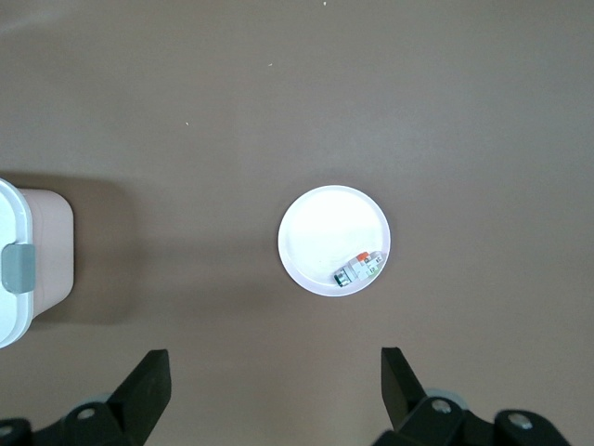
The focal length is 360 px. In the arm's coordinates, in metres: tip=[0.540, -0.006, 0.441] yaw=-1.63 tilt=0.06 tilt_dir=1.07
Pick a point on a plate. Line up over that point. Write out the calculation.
Plate: at (332, 223)
Where the gripper would land: (303, 235)
Offset right in the image ≈ 0.048 m
Offset up in the image ≈ 0.021 m
Image right, in the arm's axes = (cos(yaw), sin(yaw)) = (cos(-1.63), sin(-1.63)) = (-0.059, -0.998)
Image up, in the arm's axes = (-sin(yaw), cos(yaw)) = (0.998, -0.059)
Move = offset right × image right + offset up × image up = 0.048 × (-0.059, -0.998) + 0.021 × (0.998, -0.059) = (0.018, -0.049) m
New position = tip + move = (0.540, -0.006) + (0.018, -0.049) = (0.558, -0.055) m
Length of the move = √(0.018² + (-0.049)²) = 0.052 m
Already lined up (within 0.02 m)? 0.052 ≥ 0.02, so no
